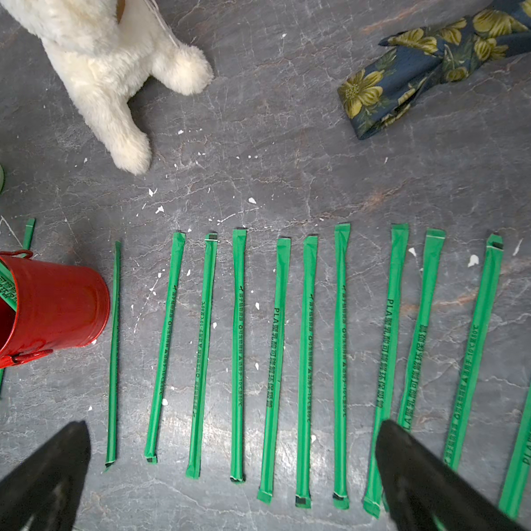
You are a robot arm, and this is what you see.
(1) What depth does the camera see the floral cloth at pixel (425, 64) at?
Solution: 257 mm
(2) In the camera on the hand, the floral cloth at pixel (425, 64) is how much up or down from the gripper center line?
Solution: up 119 mm
(3) Would the gripper have to move left or right to meet the floral cloth at pixel (425, 64)?
Solution: right
